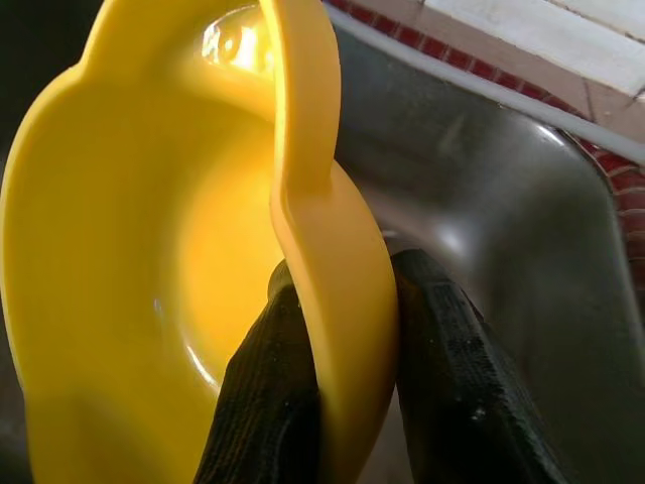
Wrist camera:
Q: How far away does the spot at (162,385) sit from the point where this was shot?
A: About 141 mm.
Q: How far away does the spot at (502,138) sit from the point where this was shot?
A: About 288 mm.
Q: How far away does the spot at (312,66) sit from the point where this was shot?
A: About 62 mm.
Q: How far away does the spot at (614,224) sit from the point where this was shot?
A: About 230 mm.
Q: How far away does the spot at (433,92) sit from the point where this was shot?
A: About 288 mm.
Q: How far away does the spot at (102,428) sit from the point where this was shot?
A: About 129 mm.
